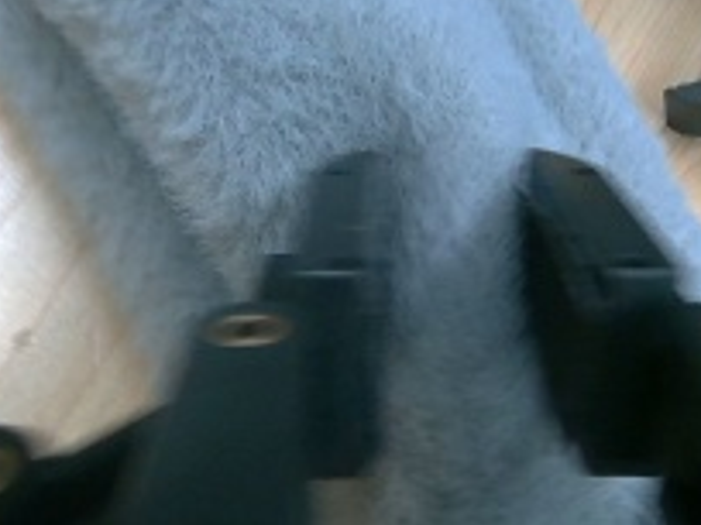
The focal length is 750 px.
Input: Is the grey mitten at (262, 25) nearer than 9 centimetres to the camera or not?
Output: No.
Input: What depth would a depth sensor at the camera report for the spot at pixel (352, 87)? A rough figure will do. Write numbers in words.
Output: Twelve centimetres.
Input: I want to know how far the spot at pixel (510, 180) is from the camera. A rough figure will do. Write numbers in words.
Output: Eleven centimetres.
Input: Give me the depth of the spot at pixel (651, 461). A rough figure will do. Write numbers in words.
Output: Eight centimetres.
